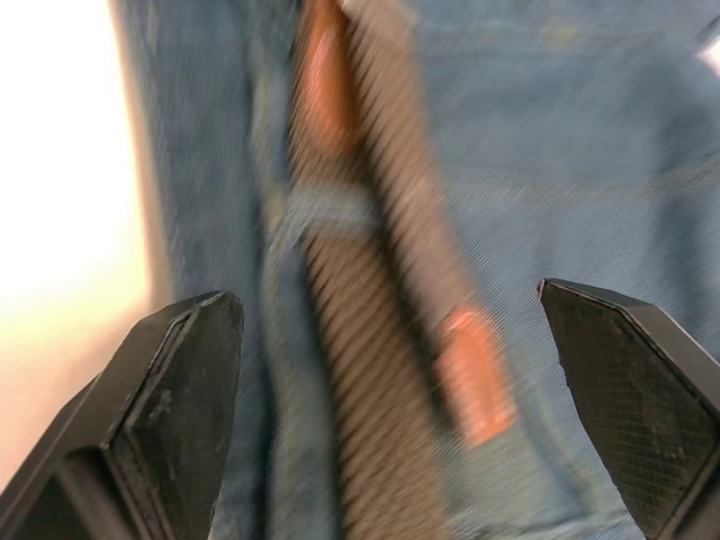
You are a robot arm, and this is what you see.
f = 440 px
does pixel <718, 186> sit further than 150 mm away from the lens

yes

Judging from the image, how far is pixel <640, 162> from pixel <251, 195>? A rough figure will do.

The distance of pixel <640, 162> from pixel <251, 195> is about 188 mm.

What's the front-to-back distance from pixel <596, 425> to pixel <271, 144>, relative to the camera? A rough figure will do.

The front-to-back separation from pixel <596, 425> back to pixel <271, 144> is 43 mm.

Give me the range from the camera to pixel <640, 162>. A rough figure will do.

The camera sees pixel <640, 162> at a depth of 207 mm.

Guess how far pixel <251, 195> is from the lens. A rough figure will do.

Pixel <251, 195> appears at a camera distance of 119 mm.

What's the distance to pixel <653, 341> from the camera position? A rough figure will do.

The distance between the camera and pixel <653, 341> comes out to 66 mm.

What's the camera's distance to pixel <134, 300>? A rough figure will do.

The z-distance from the camera to pixel <134, 300> is 107 mm.

